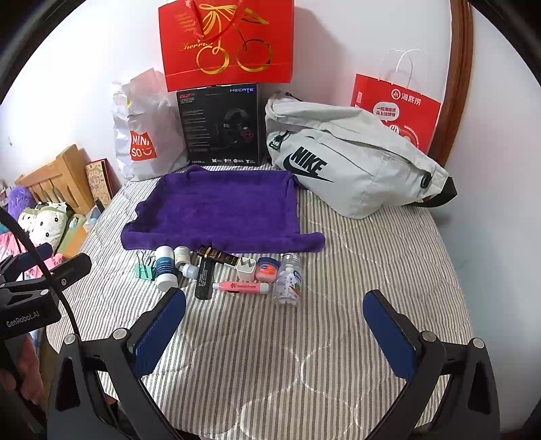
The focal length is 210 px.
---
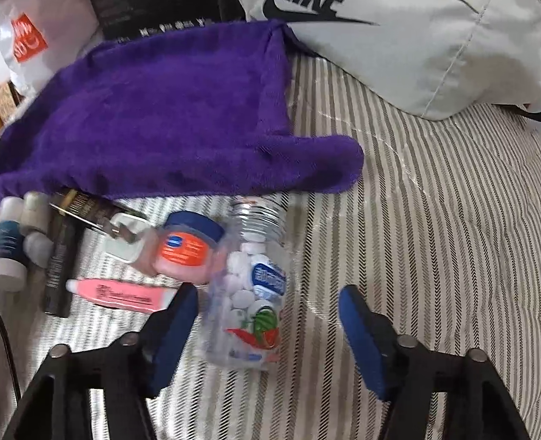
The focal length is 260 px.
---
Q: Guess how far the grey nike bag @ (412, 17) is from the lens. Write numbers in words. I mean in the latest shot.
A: Five inches
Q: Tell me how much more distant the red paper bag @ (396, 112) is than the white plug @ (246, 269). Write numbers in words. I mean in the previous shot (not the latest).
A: Three inches
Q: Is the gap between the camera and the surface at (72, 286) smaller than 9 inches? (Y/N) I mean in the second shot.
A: Y
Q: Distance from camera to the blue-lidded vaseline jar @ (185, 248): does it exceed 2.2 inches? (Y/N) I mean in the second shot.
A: Y
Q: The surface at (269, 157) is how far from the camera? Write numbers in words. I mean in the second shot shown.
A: Five inches
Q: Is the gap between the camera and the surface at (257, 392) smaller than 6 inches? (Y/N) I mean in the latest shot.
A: Y
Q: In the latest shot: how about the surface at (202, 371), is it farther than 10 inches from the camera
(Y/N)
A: N
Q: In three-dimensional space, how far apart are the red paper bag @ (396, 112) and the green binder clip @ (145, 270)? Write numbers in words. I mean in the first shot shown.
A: Twenty-five inches
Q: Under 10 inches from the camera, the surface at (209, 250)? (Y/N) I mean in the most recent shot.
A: Y
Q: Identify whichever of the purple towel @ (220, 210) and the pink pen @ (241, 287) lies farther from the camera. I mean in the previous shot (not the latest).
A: The purple towel
